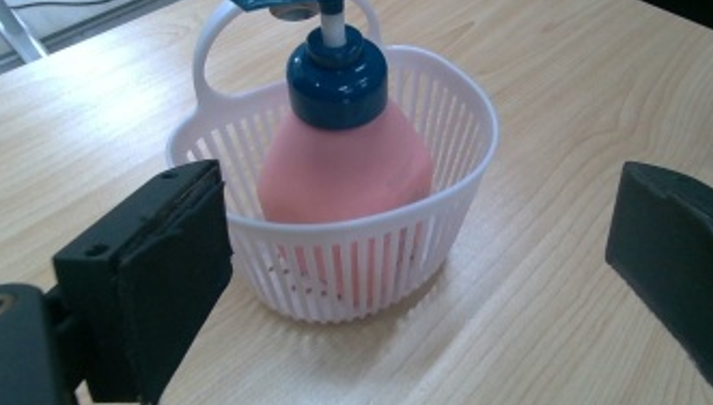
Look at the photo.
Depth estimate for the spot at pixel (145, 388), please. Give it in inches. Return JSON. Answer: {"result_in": 2.9}
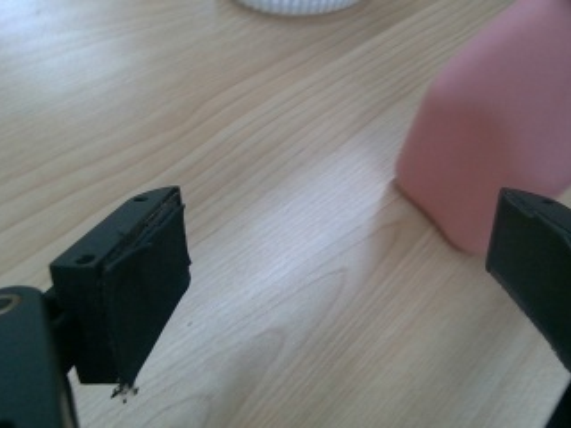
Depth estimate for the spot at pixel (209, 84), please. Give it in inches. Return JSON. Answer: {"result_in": 9.3}
